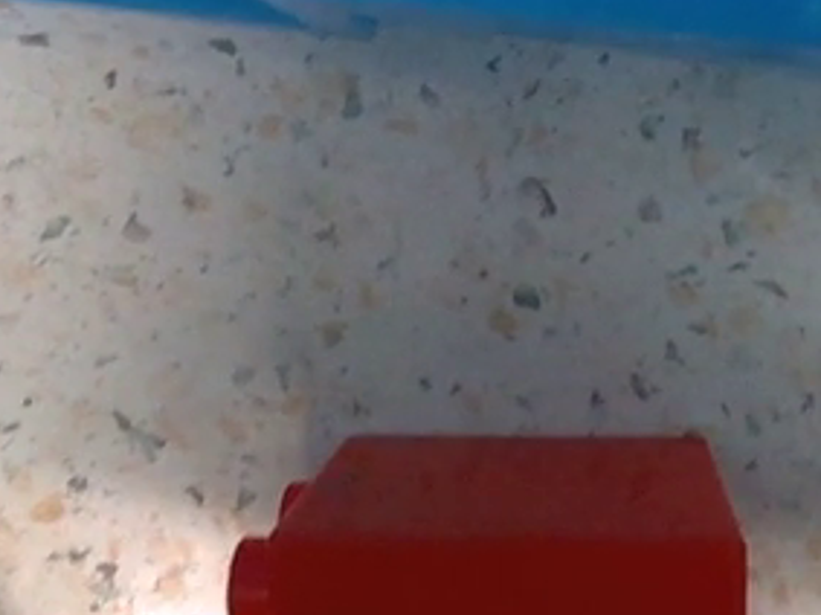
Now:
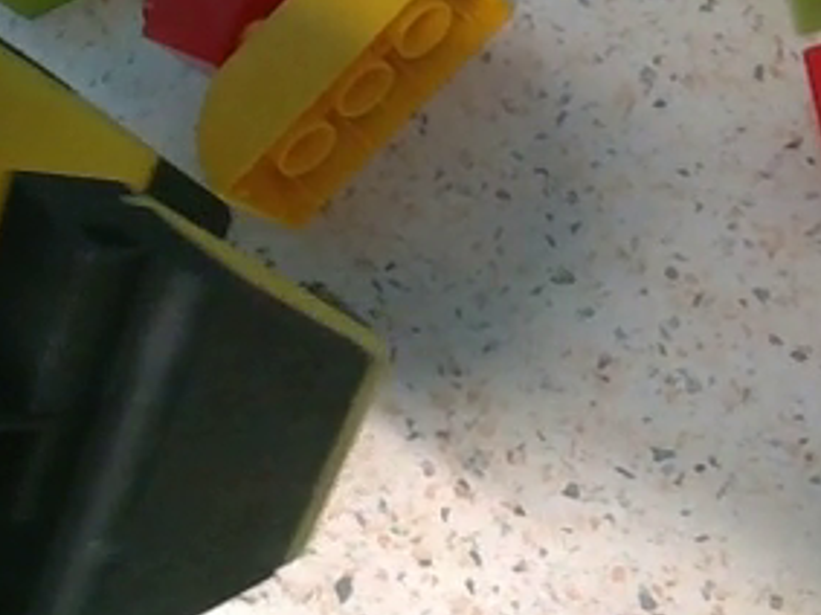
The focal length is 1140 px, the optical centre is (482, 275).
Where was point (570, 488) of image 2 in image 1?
out of view
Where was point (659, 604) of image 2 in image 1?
out of view
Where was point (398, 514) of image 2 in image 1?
out of view
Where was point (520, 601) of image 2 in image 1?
out of view
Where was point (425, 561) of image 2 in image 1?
out of view
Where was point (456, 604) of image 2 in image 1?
out of view
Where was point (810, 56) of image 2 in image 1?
out of view
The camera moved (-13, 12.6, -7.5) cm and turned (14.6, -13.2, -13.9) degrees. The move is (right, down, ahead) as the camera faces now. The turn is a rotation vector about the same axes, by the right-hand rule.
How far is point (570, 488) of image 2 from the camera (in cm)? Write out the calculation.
In image 1: out of view, so can't triangulate
Depth ~ 20.8 cm
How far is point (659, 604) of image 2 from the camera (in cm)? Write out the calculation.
In image 1: out of view, so can't triangulate
Depth ~ 19.9 cm
